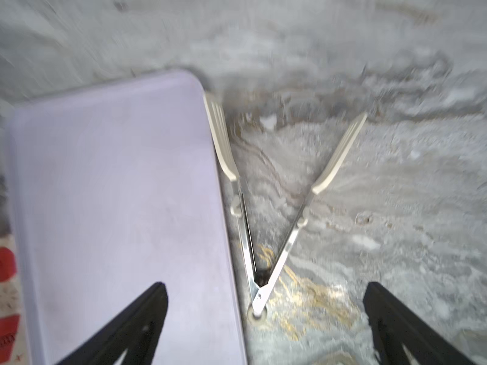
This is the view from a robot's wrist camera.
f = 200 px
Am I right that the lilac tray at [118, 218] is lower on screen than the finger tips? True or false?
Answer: false
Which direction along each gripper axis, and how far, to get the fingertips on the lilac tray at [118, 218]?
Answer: 19.7 cm left, 7.0 cm down, 14.7 cm forward
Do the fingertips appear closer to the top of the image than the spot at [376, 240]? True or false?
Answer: false
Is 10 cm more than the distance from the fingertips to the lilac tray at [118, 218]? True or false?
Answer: false
